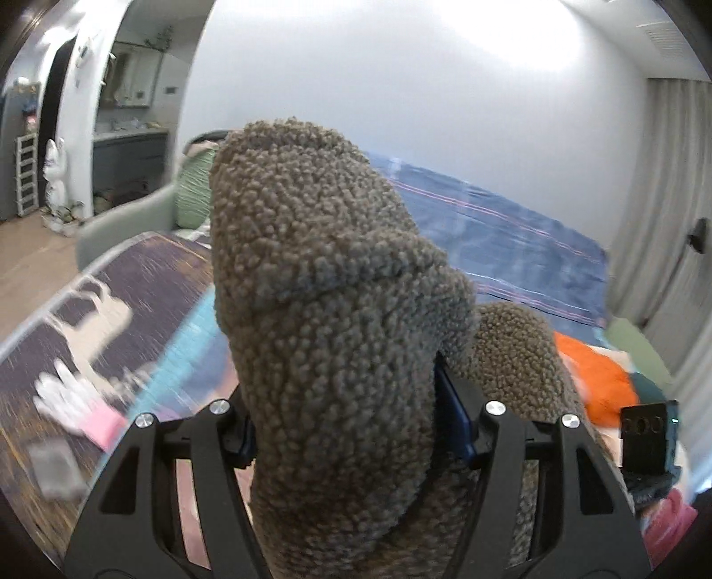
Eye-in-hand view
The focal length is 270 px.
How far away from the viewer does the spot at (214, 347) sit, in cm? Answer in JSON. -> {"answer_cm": 39.8}
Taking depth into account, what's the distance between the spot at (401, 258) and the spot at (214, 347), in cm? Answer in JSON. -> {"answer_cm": 42.1}
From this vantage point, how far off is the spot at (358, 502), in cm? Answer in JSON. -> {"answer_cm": 6.1}
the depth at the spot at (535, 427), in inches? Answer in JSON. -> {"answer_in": 2.5}
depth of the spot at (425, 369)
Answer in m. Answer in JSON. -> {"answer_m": 0.080}
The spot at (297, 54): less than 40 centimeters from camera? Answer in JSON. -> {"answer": false}
